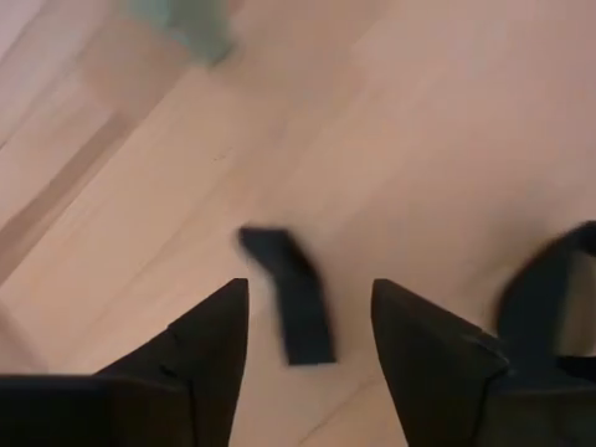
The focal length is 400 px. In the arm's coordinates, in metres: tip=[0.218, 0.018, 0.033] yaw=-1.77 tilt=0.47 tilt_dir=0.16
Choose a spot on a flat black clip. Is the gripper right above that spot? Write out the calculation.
Flat black clip: at (291, 298)
Spot straight below the gripper: (319, 287)
Gap right in the image ~ -0.010 m
Gap up in the image ~ -0.004 m
Image right, in the arm's axes = (cos(yaw), sin(yaw)) = (cos(-1.77), sin(-1.77)) = (-0.198, -0.980)
Image up, in the arm's axes = (-sin(yaw), cos(yaw)) = (0.980, -0.198)
Move = gap right * image right + gap up * image up = -0.010 * (-0.198, -0.980) + (-0.004) * (0.980, -0.198) = (-0.002, 0.011) m
Goal = tip + move = (0.218, 0.018) + (-0.002, 0.011) = (0.216, 0.029) m
Distance to move = sqrt((-0.002)**2 + 0.011**2) = 0.011 m
Lined up (within 0.02 m)? 0.011 < 0.02, so yes
